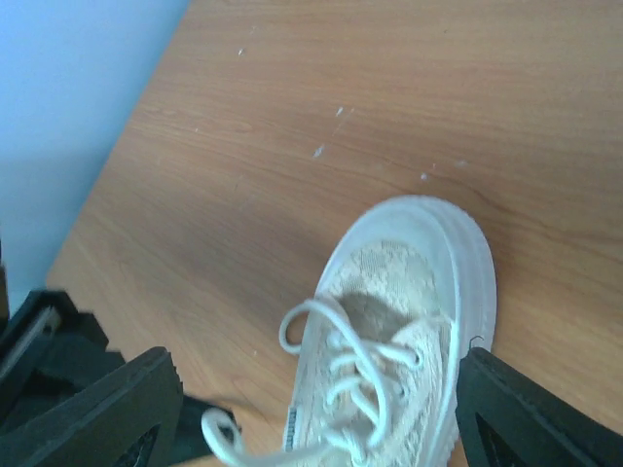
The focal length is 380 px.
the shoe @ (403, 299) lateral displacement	45 millimetres right
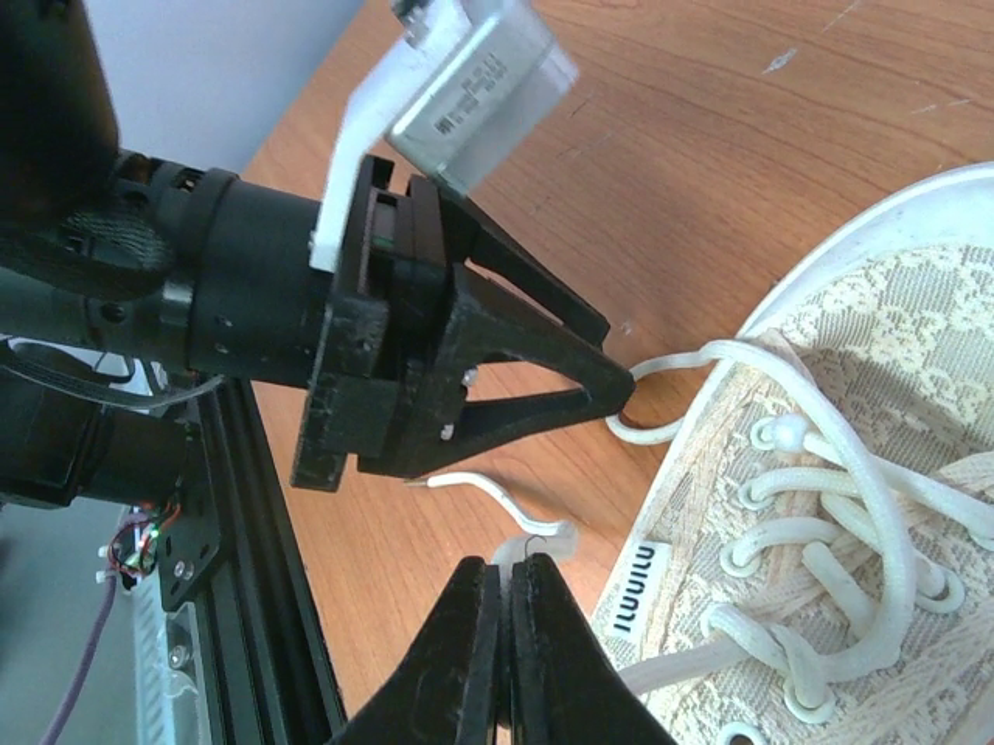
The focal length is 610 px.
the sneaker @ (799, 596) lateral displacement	59 millimetres right
